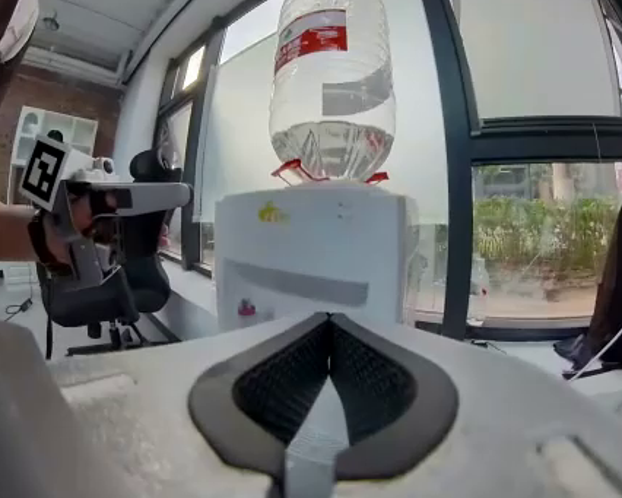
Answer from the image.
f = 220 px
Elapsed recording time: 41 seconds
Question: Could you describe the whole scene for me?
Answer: A dark-rimmed gripper reaches in from the bottom of the view toward a white water dispenser with a large clear bottle on top. On the left, a person's arm is next to a handheld device with a black-and-white square marker, and a black office chair stands behind it. Large dark-framed windows line the room, with green plants visible outside on the right.

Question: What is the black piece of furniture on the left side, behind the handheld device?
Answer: An office chair

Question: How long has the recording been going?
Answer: 41 seconds

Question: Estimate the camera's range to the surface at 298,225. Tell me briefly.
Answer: The camera is 26.0 cm from the surface at 298,225.

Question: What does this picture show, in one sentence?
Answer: It shows a gripper's view of a white water dispenser topped with a big clear bottle, in a bright room with large windows.

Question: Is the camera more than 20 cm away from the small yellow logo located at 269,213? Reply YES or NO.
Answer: YES

